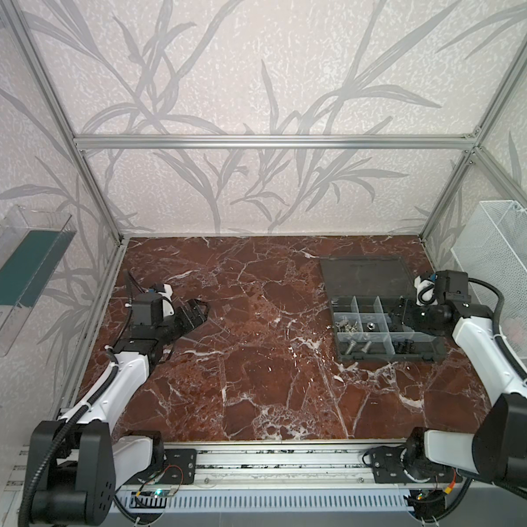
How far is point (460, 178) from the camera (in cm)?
104.2
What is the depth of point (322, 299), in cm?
105.3
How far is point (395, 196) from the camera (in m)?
1.152
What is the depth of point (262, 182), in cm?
110.4
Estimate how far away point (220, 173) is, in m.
1.075
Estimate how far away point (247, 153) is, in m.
1.019
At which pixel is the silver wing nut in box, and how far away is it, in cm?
(343, 325), 96.2 cm
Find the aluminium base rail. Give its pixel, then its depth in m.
(222, 463), 0.768 m
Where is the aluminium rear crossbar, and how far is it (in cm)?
(471, 141), 95.7 cm
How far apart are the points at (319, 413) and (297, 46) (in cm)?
92.4
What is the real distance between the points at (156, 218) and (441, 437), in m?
1.074
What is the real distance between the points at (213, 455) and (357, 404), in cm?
38.7
